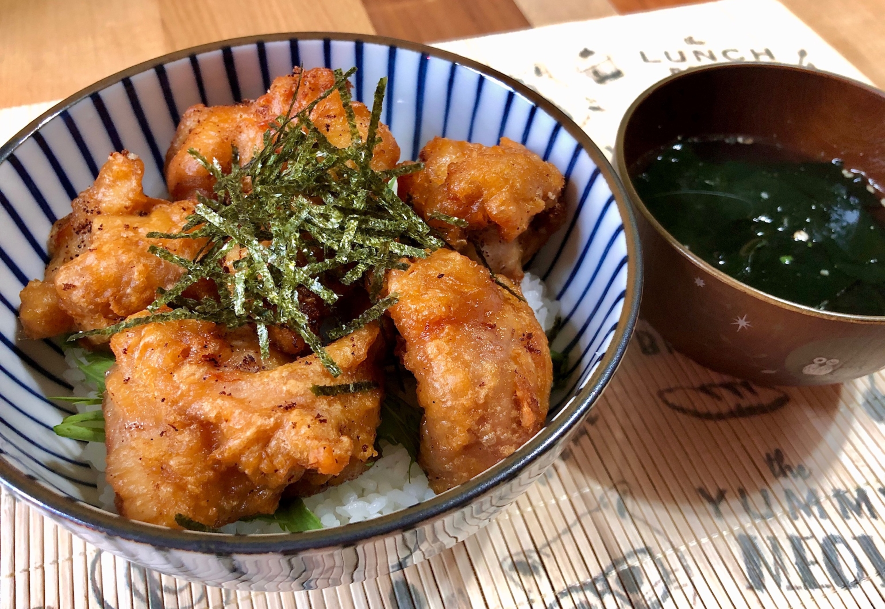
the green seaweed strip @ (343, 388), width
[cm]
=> I'd say 0.2 cm.
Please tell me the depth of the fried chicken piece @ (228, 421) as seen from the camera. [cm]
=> 18.3 cm, roughly.
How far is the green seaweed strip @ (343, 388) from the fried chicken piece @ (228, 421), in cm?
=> They're about 2.7 cm apart.
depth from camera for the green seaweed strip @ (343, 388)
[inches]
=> Maybe 7.5 in.
